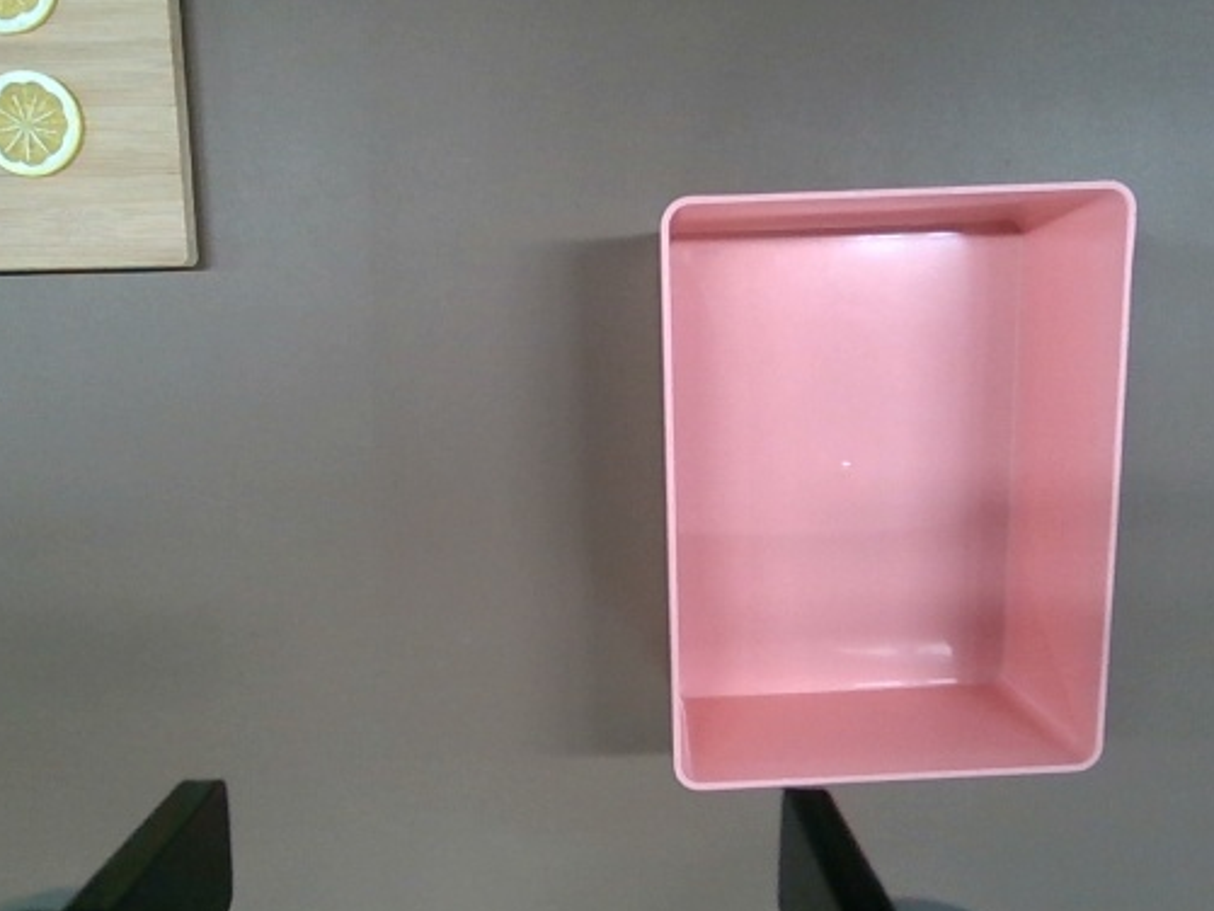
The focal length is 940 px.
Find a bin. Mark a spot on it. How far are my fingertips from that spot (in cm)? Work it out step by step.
Where the fingertips would meet: pixel (513, 805), depth ~ 16.4 cm
Bin: pixel (897, 195), depth ~ 47.0 cm
Ahead = object depth - fingertip depth = 47.0 - 16.4 = 30.6 cm
Right of the fingertips ~ 17.3 cm
Down from the fingertips ~ -19.5 cm
Total distance = sqrt(ahead**2 + right**2 + down**2) = sqrt(30.6**2 + 17.3**2 + (-19.5)**2) = 40.2 cm
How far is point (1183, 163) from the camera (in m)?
0.56
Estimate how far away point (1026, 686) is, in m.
0.59
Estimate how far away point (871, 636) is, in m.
0.61
